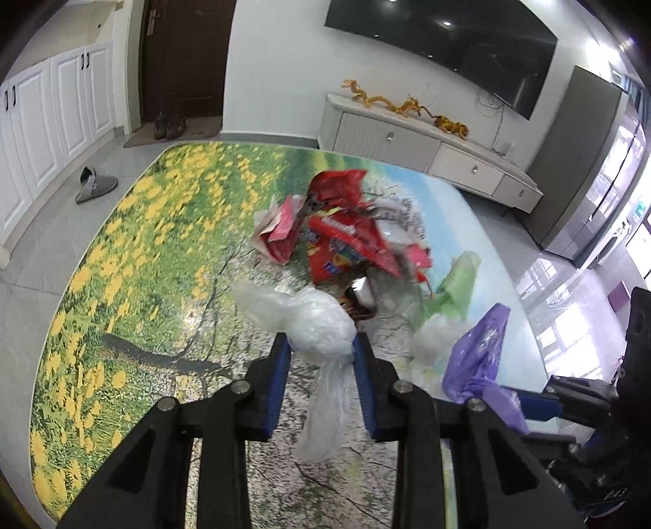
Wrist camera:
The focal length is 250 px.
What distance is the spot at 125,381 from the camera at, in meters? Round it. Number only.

0.14

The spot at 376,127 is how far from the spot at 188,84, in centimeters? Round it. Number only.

160

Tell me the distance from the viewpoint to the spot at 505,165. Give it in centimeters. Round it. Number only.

128

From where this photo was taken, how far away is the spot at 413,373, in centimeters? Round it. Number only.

19

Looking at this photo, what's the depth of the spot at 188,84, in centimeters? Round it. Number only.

136

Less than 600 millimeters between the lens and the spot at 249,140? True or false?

False.

